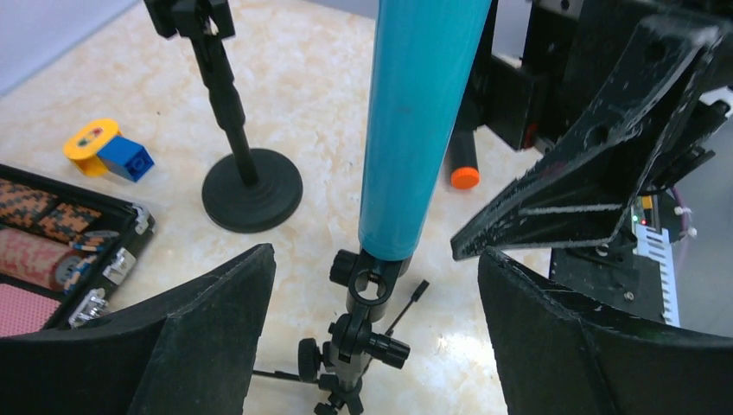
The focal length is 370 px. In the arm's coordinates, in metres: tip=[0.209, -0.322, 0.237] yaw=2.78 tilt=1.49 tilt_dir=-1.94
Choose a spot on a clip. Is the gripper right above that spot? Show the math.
Clip: pixel (371, 281)
Spot straight below the gripper: (362, 374)
Gap right in the image ≈ 0.000 m
Gap up in the image ≈ 0.008 m
Image right, in the arm's axes = (cos(yaw), sin(yaw)) = (cos(2.78), sin(2.78)) = (-0.935, 0.354)
Image up, in the arm's axes = (-sin(yaw), cos(yaw)) = (-0.354, -0.935)
Move = gap right × image right + gap up × image up = 0.000 × (-0.935, 0.354) + 0.008 × (-0.354, -0.935) = (-0.003, -0.007) m
New position = tip + move = (0.209, -0.322) + (-0.003, -0.007) = (0.206, -0.329) m
Length of the move = √((-0.003)² + (-0.007)²) = 0.008 m
Lined up (within 0.02 m)? 0.008 < 0.02, so yes
